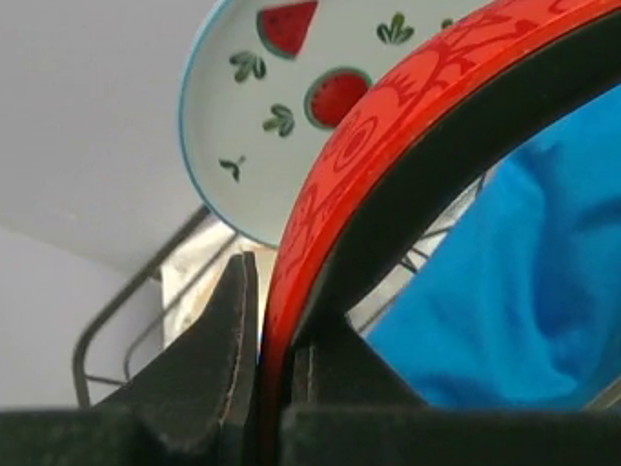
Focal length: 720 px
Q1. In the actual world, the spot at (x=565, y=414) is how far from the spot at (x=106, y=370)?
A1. 0.609 m

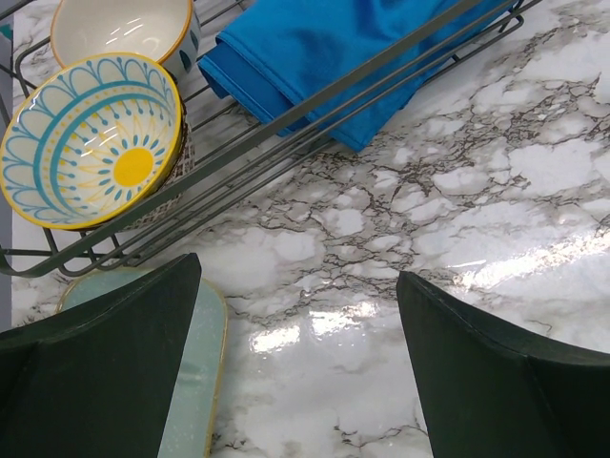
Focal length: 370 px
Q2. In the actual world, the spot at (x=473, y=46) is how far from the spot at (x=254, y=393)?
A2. 0.327 m

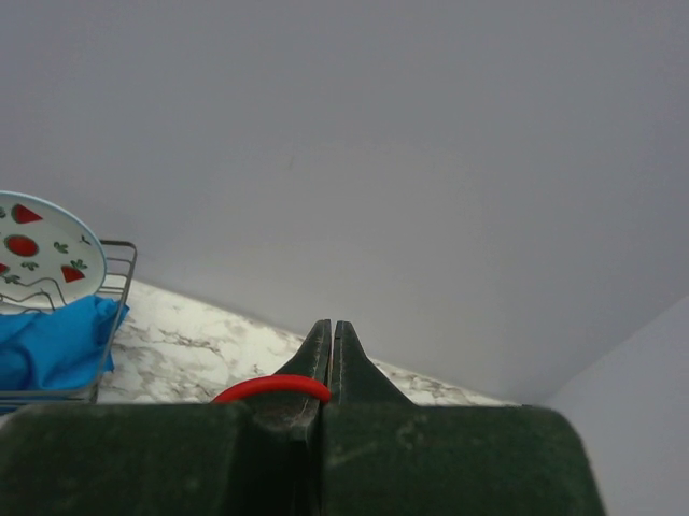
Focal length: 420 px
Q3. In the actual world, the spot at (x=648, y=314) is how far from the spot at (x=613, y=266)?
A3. 0.112 m

